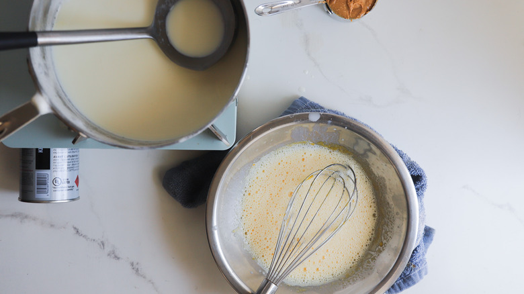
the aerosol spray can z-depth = 50.0 centimetres
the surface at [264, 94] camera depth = 54.6 centimetres
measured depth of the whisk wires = 53.6 centimetres
